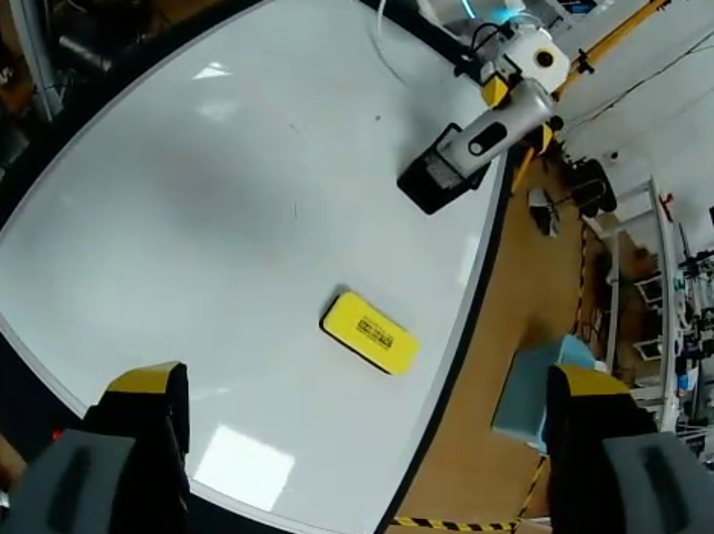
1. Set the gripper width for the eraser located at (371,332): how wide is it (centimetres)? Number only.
5.3
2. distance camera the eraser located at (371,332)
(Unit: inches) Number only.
13.3
